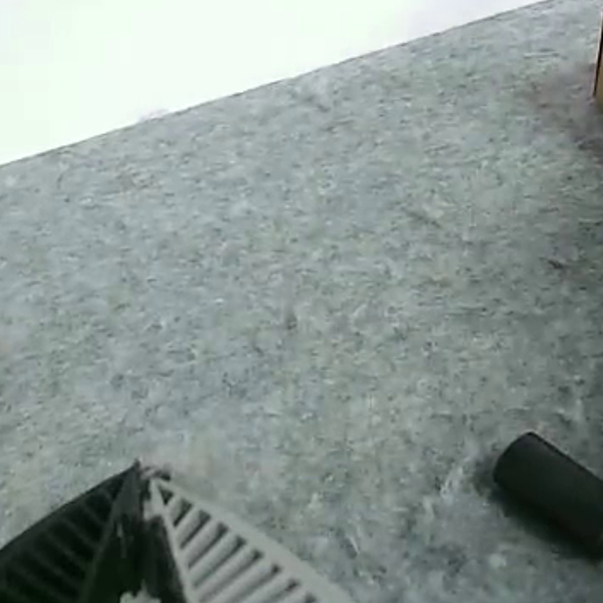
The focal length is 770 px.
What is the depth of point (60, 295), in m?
0.339
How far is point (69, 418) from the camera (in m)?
0.281
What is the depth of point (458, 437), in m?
0.234
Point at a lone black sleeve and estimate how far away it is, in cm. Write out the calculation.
Pixel: (566, 492)
Endpoints: (544, 527), (585, 468)
Size in the image = √((585 - 544)² + (527 - 468)²) = 72 px
Physical size ≈ 1.9 cm
Depth = focal length · physical size / size in the image = 770 · 1.9 / 72 = 20.3 cm
